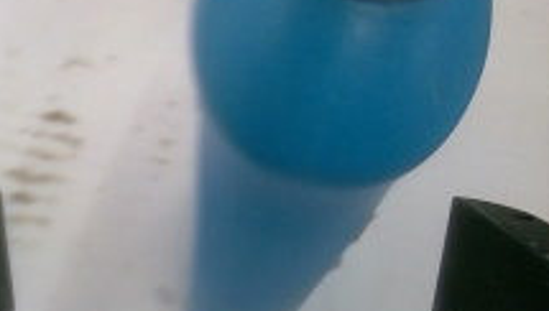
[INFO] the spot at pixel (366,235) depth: 0.26 meters
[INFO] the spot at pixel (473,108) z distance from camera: 0.30 meters
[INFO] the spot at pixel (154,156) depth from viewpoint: 0.26 meters
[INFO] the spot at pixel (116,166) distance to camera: 0.25 meters
